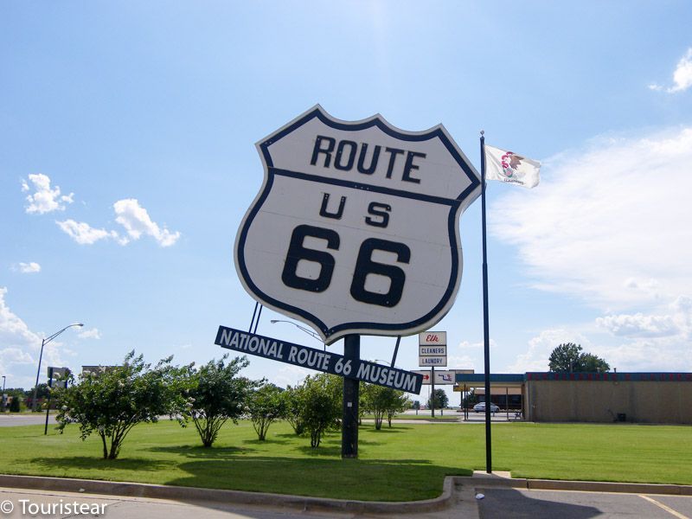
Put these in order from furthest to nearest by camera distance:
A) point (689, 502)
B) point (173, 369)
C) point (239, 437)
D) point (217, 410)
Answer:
point (239, 437), point (217, 410), point (173, 369), point (689, 502)

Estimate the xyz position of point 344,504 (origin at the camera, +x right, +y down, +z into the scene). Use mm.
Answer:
(-22, 4190, 10359)

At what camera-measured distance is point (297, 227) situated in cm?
1900

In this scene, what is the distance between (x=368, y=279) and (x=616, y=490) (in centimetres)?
857

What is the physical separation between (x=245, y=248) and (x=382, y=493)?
9651 mm

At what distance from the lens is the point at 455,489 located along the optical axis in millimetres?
13523

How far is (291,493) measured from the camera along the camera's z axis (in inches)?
430

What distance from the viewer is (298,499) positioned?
10.5m

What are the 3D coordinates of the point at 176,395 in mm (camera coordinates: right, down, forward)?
(-4606, 3711, 16516)

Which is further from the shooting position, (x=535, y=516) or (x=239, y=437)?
(x=239, y=437)

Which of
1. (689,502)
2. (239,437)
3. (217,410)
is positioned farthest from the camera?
(239,437)

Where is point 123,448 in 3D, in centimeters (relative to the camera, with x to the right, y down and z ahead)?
(-729, 619, 1986)

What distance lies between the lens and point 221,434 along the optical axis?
31.6m

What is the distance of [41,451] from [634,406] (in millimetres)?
54298

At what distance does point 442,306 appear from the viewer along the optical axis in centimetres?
1819

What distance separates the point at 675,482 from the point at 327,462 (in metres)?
8.37

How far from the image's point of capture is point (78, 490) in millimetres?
11297

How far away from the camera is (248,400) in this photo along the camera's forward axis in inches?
909

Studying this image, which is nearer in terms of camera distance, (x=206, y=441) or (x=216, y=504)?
(x=216, y=504)

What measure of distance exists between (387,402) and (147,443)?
68.4ft

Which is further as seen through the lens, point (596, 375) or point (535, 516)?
point (596, 375)

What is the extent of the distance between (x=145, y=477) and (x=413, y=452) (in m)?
11.4

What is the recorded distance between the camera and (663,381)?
57344 millimetres
